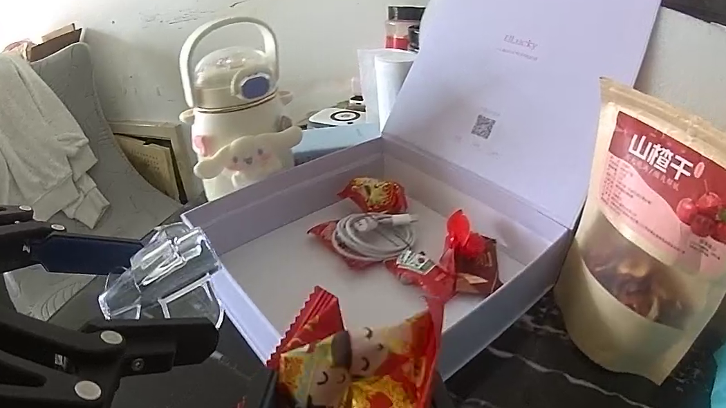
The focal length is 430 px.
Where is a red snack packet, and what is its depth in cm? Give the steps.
Pixel: (376, 196)
Endpoints: (338, 193), (406, 196)
Size in the image = sqrt((406 - 338)**2 + (196 - 193)**2) = 68 px
Physical size ~ 6.7 cm
Depth = focal length * physical size / size in the image = 430 * 6.7 / 68 = 42.4 cm
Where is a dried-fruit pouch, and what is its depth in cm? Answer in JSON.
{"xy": [684, 202], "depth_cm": 18.7}
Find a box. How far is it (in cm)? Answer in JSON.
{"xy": [491, 127], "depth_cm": 34.1}
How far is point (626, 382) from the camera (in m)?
0.251
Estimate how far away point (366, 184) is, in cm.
39.9
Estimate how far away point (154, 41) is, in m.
0.813
